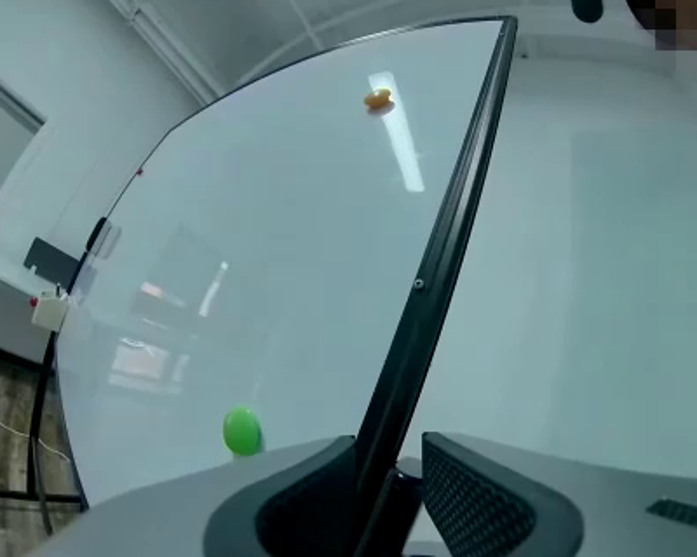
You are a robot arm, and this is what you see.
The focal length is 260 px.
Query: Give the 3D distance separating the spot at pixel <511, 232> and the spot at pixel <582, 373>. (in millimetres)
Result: 465mm.
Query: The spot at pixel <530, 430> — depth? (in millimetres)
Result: 485mm.
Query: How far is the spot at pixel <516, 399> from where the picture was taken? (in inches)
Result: 21.0in.
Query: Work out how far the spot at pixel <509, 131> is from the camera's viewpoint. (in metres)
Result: 0.909m.
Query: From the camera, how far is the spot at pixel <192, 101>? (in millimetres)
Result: 2217mm.
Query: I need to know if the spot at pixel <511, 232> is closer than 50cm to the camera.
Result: No.
